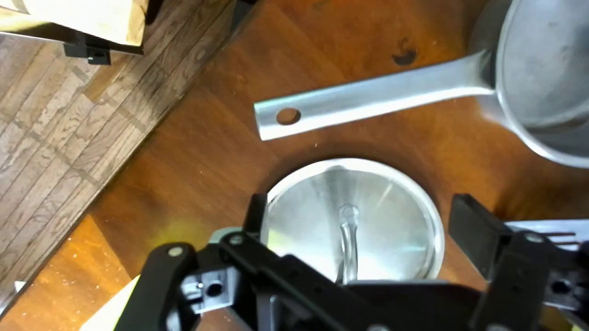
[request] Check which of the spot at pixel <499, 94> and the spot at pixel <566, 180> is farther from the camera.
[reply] The spot at pixel <566, 180> lies farther out.
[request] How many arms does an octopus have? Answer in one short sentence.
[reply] An octopus has eight arms.
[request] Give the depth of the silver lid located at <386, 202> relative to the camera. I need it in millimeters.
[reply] Somewhere near 325 mm.
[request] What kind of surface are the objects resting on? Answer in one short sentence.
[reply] They are resting on a brown wooden surface.
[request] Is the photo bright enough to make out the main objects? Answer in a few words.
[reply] Yes, it's well lit.
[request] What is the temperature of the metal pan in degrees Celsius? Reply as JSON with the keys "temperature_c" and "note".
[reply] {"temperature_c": null, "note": "The pan's temperature can't be told from a photo."}
